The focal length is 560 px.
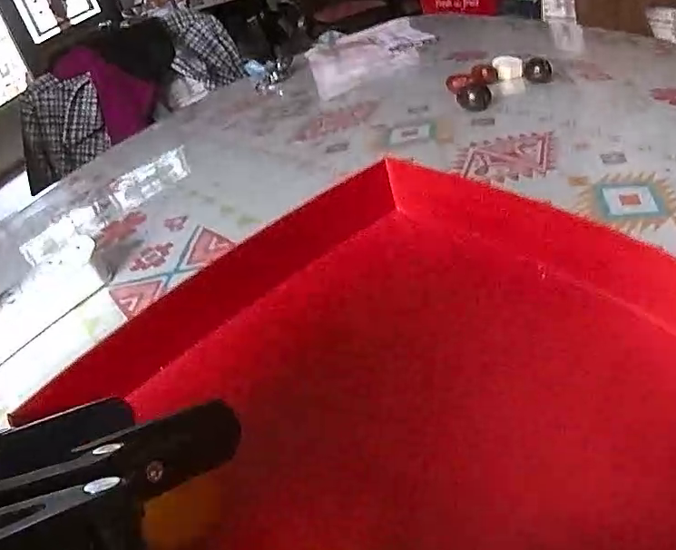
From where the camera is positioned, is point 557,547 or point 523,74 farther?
point 523,74

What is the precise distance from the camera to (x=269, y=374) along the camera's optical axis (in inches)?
9.13

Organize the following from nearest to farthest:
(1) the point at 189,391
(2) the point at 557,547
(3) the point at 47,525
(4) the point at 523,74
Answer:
(3) the point at 47,525
(2) the point at 557,547
(1) the point at 189,391
(4) the point at 523,74

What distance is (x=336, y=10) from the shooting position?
10.475 feet

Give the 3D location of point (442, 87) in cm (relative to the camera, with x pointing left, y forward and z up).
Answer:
(-9.6, 50.2, 18.1)

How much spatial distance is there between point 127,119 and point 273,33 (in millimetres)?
2783

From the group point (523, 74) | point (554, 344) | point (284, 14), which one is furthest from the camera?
point (284, 14)

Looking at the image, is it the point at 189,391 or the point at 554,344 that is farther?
the point at 189,391

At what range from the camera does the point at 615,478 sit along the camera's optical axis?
152 millimetres

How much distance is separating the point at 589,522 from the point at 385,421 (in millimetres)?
81

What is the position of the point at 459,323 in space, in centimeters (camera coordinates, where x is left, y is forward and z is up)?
(-5.0, 22.7, -1.9)

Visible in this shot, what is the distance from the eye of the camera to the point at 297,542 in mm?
162

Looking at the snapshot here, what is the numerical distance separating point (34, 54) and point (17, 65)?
17.0 cm

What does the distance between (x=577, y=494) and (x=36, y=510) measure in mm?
149

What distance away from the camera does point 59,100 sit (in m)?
0.936

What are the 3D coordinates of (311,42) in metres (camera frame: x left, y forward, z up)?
(0.146, 3.188, 1.437)

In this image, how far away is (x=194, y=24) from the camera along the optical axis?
107.5 cm

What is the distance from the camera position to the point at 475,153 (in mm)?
366

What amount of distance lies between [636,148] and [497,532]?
0.295 meters

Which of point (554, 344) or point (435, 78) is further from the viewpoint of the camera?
point (435, 78)

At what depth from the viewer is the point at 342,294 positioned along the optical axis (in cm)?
26.3

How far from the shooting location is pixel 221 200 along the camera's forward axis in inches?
16.07

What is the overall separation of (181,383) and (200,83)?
95.3cm
